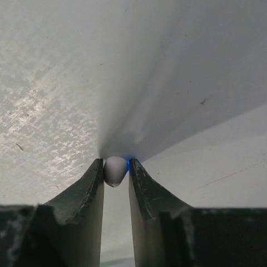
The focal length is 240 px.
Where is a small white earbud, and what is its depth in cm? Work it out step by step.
Position in the image: (114, 169)
Edges: (116, 156), (116, 187)
Apparent size = 187 - 156 = 31 px
Actual size ≈ 2.0 cm
Depth = focal length · actual size / apparent size = 240 · 2.0 / 31 = 15.5 cm
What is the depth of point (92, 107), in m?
0.115
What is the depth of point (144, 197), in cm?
8.4
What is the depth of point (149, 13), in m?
0.079
